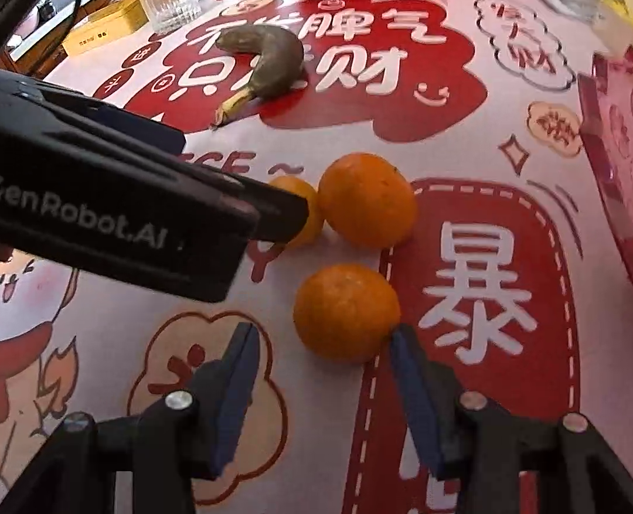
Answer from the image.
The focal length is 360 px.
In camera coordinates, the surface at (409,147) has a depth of 20.0 cm.
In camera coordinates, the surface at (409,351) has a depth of 10.2 cm.
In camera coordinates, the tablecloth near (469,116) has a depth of 20.7 cm.
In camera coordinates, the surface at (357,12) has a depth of 31.7 cm.
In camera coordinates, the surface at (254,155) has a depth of 21.8 cm.
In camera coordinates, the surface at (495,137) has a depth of 19.4 cm.
